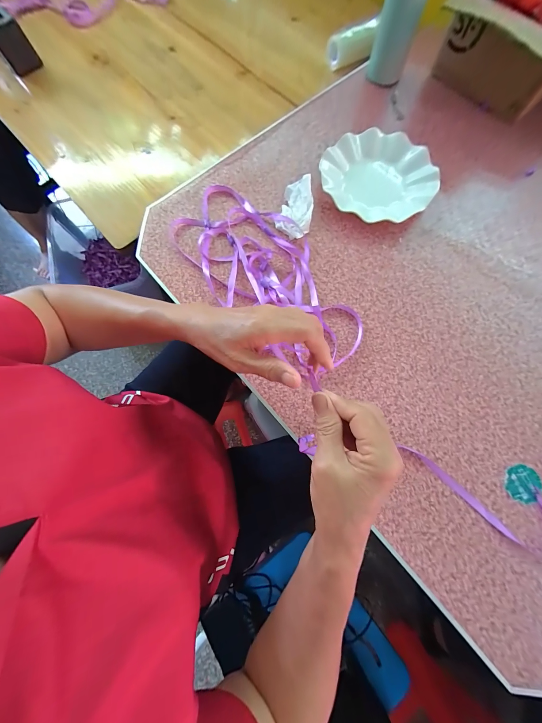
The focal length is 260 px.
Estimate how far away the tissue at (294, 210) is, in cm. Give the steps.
Opposite edges: (310, 173), (290, 239)
Physical size ≈ 11.2 cm
Apparent size = √((310 − 290)² + (239 − 173)²) = 69 px
Depth = focal length × physical size / apparent size = 260 × 11.2 / 69 = 42.2 cm
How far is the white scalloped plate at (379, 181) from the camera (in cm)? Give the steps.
Opposite edges: (320, 175), (440, 175)
Physical size ≈ 20.0 cm
Apparent size = 440 − 320 = 120 px
Depth = focal length × physical size / apparent size = 260 × 20.0 / 120 = 43.3 cm
